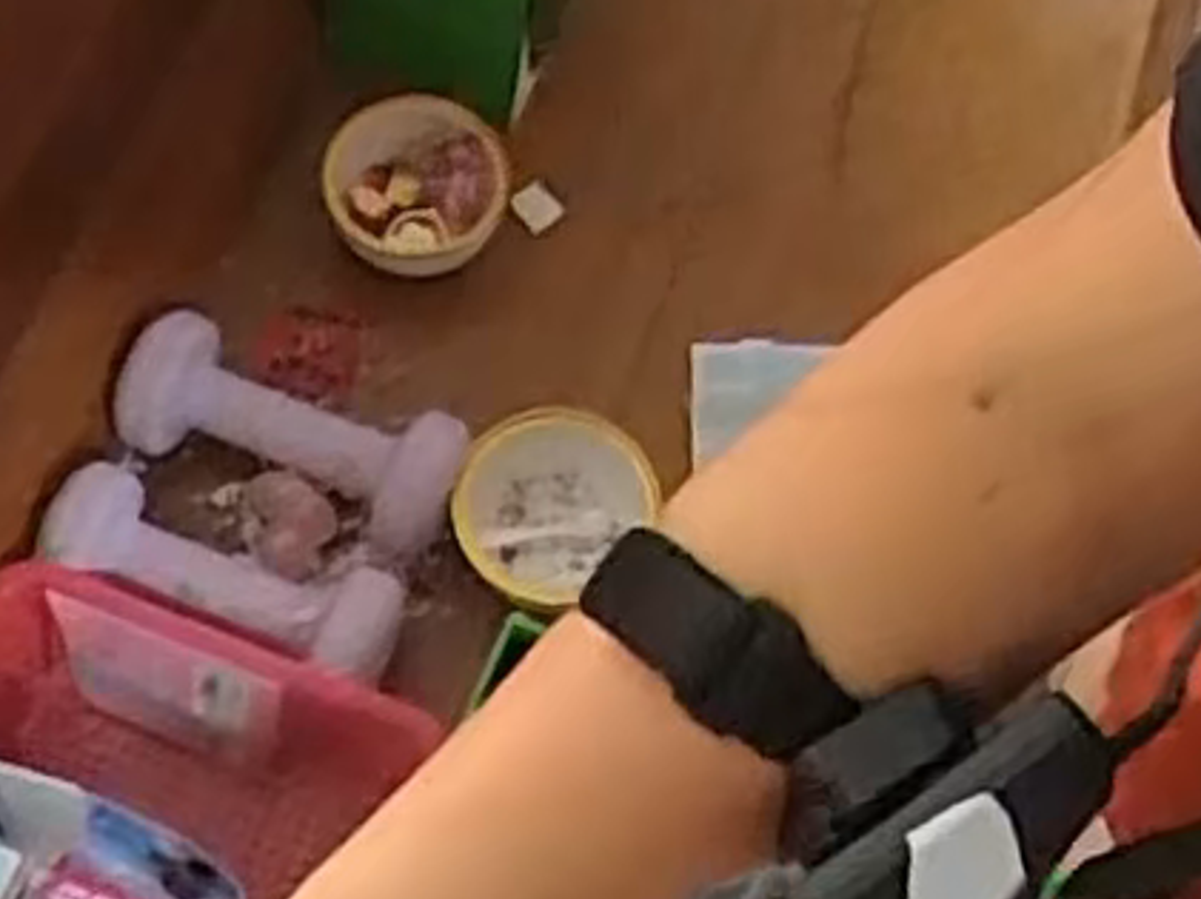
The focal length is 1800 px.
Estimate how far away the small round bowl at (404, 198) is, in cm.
98.4
